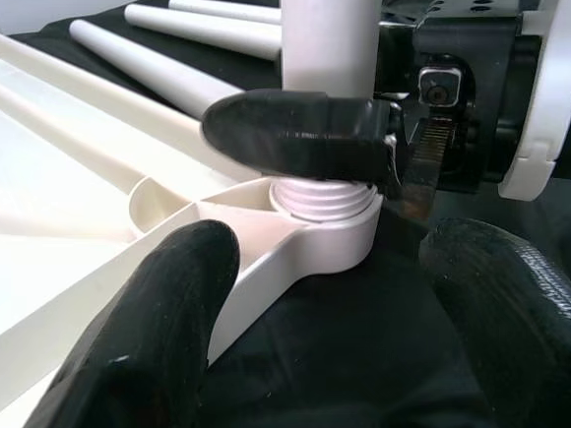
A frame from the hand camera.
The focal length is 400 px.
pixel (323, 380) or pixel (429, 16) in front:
pixel (429, 16)
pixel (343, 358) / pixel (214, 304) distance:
9.9 centimeters
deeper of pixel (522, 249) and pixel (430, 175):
pixel (430, 175)
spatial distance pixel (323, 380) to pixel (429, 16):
13.4 centimeters
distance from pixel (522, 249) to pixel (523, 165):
5.3 centimeters
